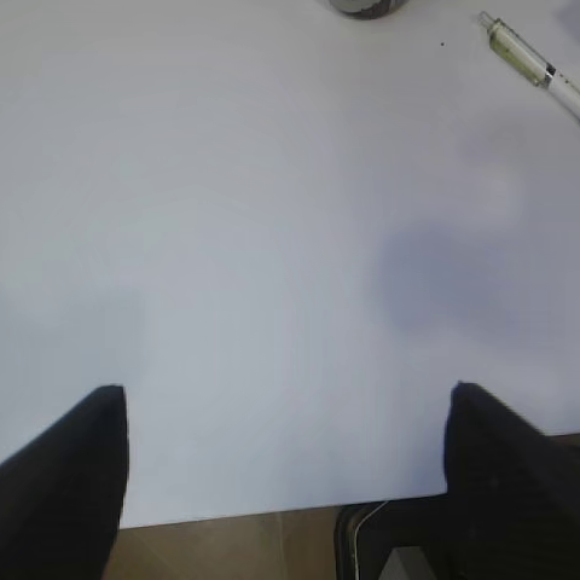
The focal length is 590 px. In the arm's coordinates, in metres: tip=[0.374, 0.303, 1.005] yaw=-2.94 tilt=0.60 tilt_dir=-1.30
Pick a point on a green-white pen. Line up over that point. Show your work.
Green-white pen: pixel (506, 42)
Going straight down, the gripper lands at: (296, 414)
Gap right in the picture ~ 0.133 m
Gap up in the picture ~ 0.233 m
Picture right, in the arm's axes = (cos(yaw), sin(yaw)) = (cos(-2.94), sin(-2.94)) = (-0.980, -0.200)
Picture up, in the arm's axes = (-sin(yaw), cos(yaw)) = (0.200, -0.980)
Move = gap right * picture right + gap up * picture up = 0.133 * (-0.980, -0.200) + 0.233 * (0.200, -0.980) = (-0.084, -0.255) m
Target = tip + move = (0.374, 0.303) + (-0.084, -0.255) = (0.290, 0.048) m
Length of the move = sqrt((-0.084)**2 + (-0.255)**2) = 0.268 m
Lined up before the move (within 0.02 m)? 0.268 >= 0.02, so no
